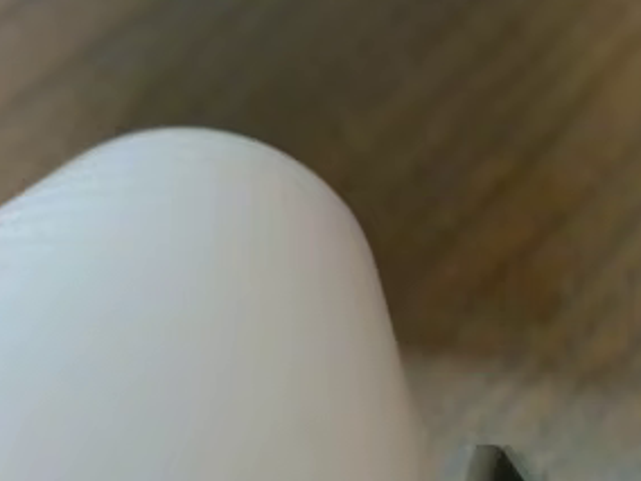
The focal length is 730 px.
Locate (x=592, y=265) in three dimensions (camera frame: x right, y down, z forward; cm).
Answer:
(4.7, 0.4, 12.1)

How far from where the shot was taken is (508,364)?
4.97 inches

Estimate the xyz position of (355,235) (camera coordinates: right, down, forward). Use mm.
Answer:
(7, -1, 132)

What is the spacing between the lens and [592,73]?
0.12m

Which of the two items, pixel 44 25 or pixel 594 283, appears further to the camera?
pixel 44 25

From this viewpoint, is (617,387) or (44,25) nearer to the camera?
(617,387)

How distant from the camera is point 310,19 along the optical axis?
134 mm

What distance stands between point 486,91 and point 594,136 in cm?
2.0

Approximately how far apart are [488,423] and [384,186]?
0.152 ft

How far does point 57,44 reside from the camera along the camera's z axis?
0.488 feet

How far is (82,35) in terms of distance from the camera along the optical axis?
147mm

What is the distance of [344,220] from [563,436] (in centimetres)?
5.4

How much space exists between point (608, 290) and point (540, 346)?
1.5 centimetres

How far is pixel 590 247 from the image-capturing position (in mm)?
121

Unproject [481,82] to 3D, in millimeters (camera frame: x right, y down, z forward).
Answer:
(28, -28, 125)

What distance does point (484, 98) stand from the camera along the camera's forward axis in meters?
0.12

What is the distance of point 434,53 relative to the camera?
0.13 meters

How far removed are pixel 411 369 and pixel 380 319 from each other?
1.1 cm

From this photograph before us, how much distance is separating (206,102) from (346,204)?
1.29 inches

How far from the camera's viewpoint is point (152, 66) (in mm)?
143
